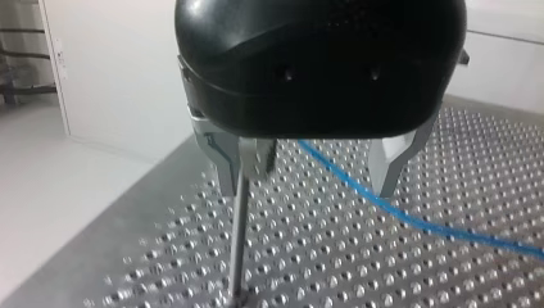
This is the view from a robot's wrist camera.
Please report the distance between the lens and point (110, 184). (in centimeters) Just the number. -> 146.0
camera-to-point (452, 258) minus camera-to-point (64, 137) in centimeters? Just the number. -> -136.5
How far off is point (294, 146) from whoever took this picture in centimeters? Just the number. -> 45.1
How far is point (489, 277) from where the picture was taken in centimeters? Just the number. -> 31.0
